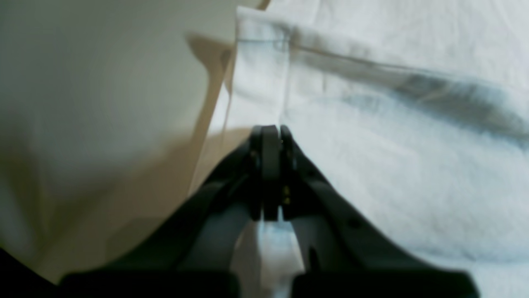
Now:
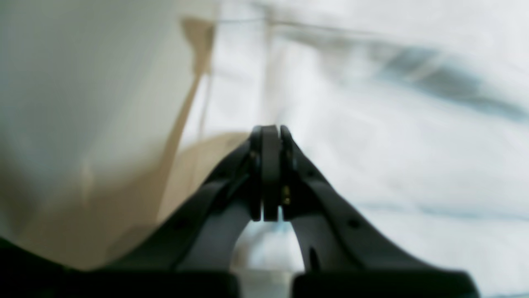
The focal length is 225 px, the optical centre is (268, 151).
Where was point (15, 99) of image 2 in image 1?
[52, 111]
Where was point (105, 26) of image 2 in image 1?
[150, 41]
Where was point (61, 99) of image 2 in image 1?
[99, 116]
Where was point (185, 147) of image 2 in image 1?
hidden
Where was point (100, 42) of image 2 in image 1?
[144, 58]
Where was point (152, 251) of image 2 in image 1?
on the gripper
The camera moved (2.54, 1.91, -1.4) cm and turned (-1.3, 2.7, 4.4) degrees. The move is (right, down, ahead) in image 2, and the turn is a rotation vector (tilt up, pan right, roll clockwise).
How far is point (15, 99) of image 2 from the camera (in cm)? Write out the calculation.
In image 1: (52, 111)
Lens distortion: too large to triangulate
Depth ≈ 16.3 cm
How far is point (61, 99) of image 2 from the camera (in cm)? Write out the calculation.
In image 1: (99, 116)
Lens distortion: small
Without the rotation = (99, 116) rotated by (1.3, -2.7, -4.4) degrees = (79, 123)
Parallax in y = 123 - 99 = 24 px
Pixels from centre = 123 - 151 = -28 px
Depth = (focal length × move down - pixels from centre × move ahead) / parallax = (225 × 1.91 - (-28) × (-1.4)) / 24 = (429.75 - 39.2) / 24 = 390.55 / 24 = 16.3 cm
